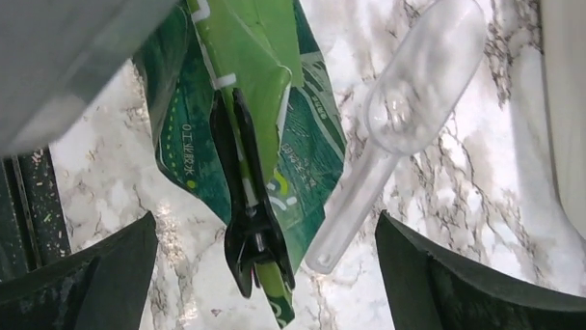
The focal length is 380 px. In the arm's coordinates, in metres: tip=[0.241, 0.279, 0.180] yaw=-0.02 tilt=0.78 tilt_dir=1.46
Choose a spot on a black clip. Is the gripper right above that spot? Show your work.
Black clip: pixel (254, 241)
Where the gripper would land: (266, 225)
Offset right in the picture ≈ -0.005 m
Offset up in the picture ≈ -0.005 m
Picture right, in the arm's axes = (cos(yaw), sin(yaw)) = (cos(-0.02), sin(-0.02)) = (1.000, -0.020)
Picture up, in the arm's axes = (-sin(yaw), cos(yaw)) = (0.020, 1.000)
Move = offset right * picture right + offset up * picture up = -0.005 * (1.000, -0.020) + (-0.005) * (0.020, 1.000) = (-0.005, -0.005) m
Target = tip + move = (0.241, 0.279) + (-0.005, -0.005) = (0.236, 0.274) m
Distance to move = sqrt((-0.005)^2 + (-0.005)^2) = 0.007 m
Lined up (within 0.02 m)? 0.007 < 0.02, so yes
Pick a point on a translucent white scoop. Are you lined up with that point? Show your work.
Translucent white scoop: pixel (411, 100)
Where the gripper would land: (266, 225)
Offset right in the picture ≈ 0.129 m
Offset up in the picture ≈ 0.066 m
Picture right, in the arm's axes = (cos(yaw), sin(yaw)) = (cos(-0.02), sin(-0.02)) = (1.000, -0.020)
Picture up, in the arm's axes = (-sin(yaw), cos(yaw)) = (0.020, 1.000)
Move = offset right * picture right + offset up * picture up = 0.129 * (1.000, -0.020) + 0.066 * (0.020, 1.000) = (0.130, 0.063) m
Target = tip + move = (0.241, 0.279) + (0.130, 0.063) = (0.371, 0.342) m
Distance to move = sqrt(0.130^2 + 0.063^2) = 0.144 m
Lined up (within 0.02 m)? 0.144 >= 0.02, so no
